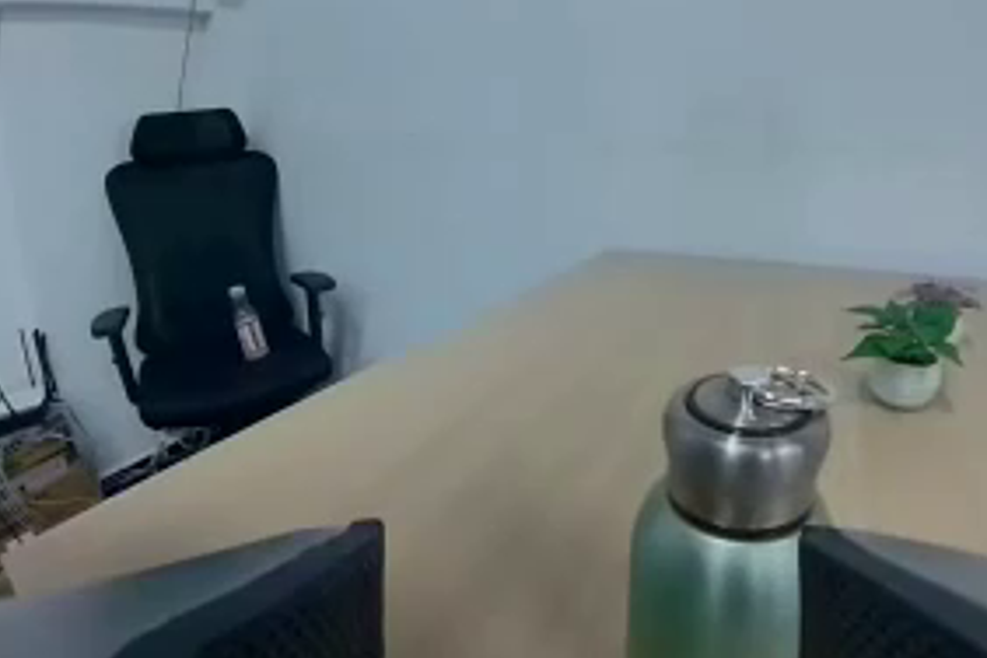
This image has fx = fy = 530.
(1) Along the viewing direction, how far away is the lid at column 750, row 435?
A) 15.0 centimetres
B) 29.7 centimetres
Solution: A)
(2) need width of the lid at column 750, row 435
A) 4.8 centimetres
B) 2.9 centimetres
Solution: A)
